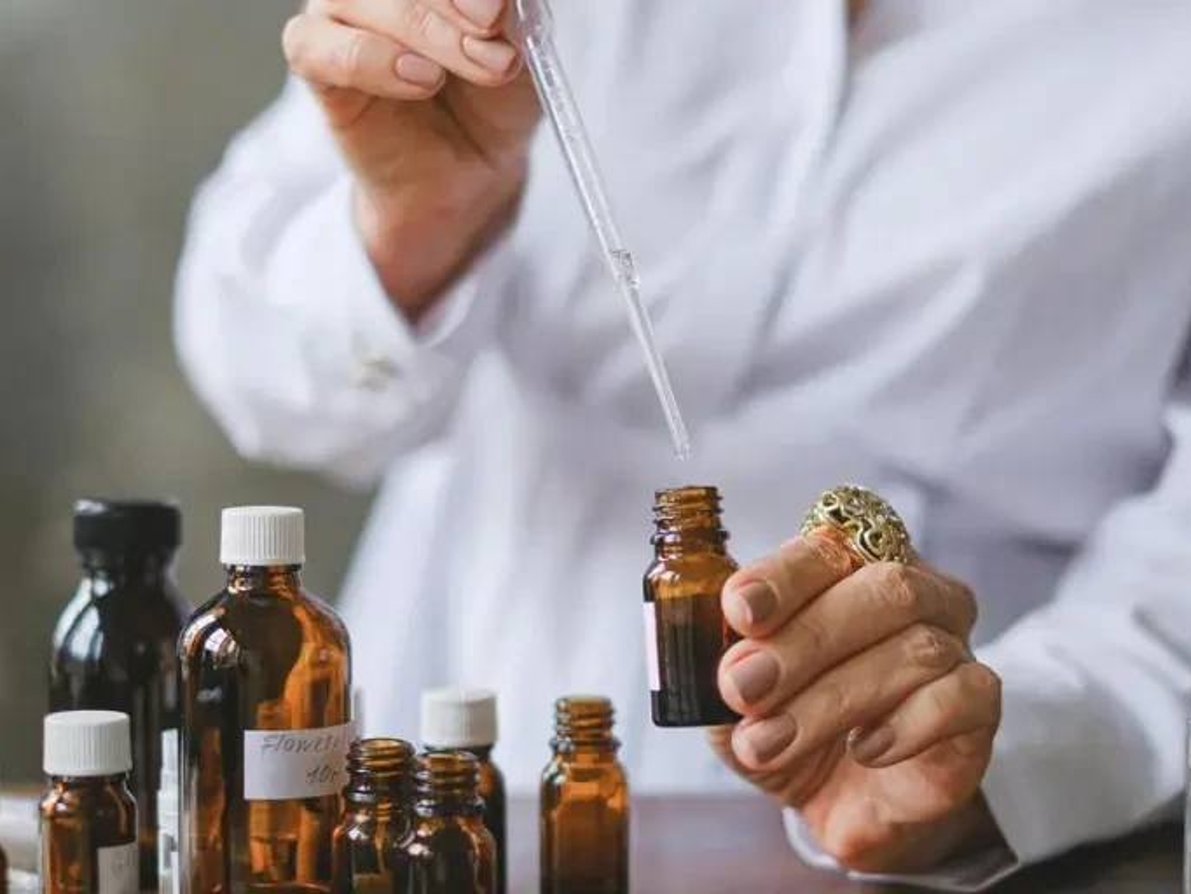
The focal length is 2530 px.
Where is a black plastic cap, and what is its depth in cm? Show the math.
Location: (128, 526)
Edge pixels: (74, 526), (180, 526)
Size in the image = 180 - 74 = 106 px
True size ≈ 2.8 cm
Distance from the camera = focal length · true size / size in the image = 2530 · 2.8 / 106 = 66.8 cm
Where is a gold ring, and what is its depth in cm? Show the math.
Location: (860, 524)
Edge pixels: (816, 502), (912, 549)
Size in the image = √((912 - 816)² + (549 - 502)²) = 107 px
True size ≈ 2.6 cm
Distance from the camera = focal length · true size / size in the image = 2530 · 2.6 / 107 = 61.5 cm
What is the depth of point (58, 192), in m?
0.823
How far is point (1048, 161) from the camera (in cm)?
75.6
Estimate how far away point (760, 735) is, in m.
0.585
